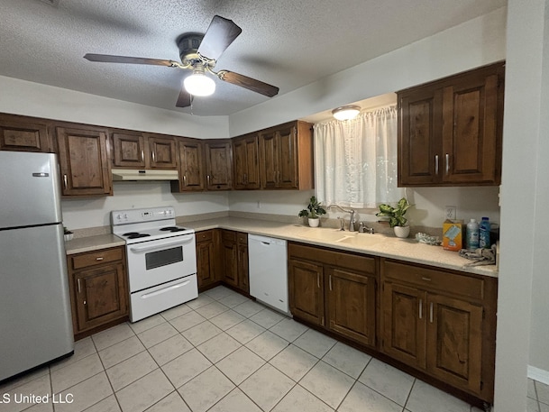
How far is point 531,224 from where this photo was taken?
126cm

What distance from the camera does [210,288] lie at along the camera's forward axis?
344 cm

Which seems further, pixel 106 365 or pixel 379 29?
pixel 106 365

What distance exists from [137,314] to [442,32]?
3.76 m

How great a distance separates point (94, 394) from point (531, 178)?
122 inches

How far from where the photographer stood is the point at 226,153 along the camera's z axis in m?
3.62

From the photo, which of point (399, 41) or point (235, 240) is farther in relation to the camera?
point (235, 240)

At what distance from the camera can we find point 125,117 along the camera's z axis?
9.45ft

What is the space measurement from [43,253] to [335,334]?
2.62 meters

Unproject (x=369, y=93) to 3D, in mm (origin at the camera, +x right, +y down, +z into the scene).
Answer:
(836, -998, 2081)

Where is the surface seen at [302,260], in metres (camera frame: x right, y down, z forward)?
(0.28, 0.55, 2.39)

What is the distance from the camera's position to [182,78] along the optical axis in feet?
7.55

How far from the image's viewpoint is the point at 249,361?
202cm

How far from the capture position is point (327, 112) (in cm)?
245

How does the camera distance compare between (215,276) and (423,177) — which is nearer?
(423,177)

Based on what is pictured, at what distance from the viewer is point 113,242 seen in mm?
2546

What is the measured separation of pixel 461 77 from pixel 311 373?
7.92 feet

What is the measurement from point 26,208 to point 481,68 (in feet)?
11.3

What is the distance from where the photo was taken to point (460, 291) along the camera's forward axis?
152 centimetres

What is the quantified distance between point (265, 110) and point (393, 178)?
1.77 metres

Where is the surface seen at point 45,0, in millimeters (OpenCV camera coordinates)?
(-1235, -1109, 1250)

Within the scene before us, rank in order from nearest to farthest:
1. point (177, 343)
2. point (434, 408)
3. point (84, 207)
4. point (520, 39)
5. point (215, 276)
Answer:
point (520, 39), point (434, 408), point (177, 343), point (84, 207), point (215, 276)

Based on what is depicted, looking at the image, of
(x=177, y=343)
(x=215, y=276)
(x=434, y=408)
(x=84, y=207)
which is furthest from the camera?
(x=215, y=276)
